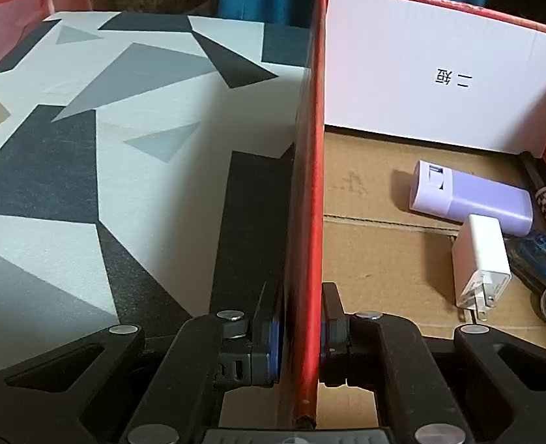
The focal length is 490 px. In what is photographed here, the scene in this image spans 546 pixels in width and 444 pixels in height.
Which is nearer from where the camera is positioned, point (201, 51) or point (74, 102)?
point (74, 102)

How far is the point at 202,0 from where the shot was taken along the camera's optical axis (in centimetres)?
117.4

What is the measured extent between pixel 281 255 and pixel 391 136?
161 mm

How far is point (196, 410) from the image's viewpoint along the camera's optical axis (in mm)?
68

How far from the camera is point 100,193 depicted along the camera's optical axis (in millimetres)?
323

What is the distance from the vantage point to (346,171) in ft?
1.173

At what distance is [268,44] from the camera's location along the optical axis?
1.705 ft

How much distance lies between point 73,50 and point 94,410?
49.4 centimetres

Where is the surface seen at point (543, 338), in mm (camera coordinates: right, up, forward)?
(167, -76, 264)

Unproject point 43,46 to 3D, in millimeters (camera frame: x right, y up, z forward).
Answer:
(-260, 190, 476)

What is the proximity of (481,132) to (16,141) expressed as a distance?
383mm

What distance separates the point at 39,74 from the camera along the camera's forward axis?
431 mm

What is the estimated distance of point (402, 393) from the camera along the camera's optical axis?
0.071m

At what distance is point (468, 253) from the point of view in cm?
27.1

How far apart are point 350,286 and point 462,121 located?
181mm

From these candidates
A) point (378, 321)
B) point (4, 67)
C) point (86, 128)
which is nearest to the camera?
point (378, 321)

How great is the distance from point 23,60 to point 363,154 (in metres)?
0.367

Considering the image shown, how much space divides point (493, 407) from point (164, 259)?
24.2cm

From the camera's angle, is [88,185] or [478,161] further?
[478,161]

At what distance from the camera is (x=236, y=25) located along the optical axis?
1.805 feet

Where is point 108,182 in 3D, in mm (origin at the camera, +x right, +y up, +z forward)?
(-117, 26, 333)

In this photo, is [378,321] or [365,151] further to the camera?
[365,151]

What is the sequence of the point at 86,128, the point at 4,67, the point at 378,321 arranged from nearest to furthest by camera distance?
the point at 378,321 < the point at 86,128 < the point at 4,67
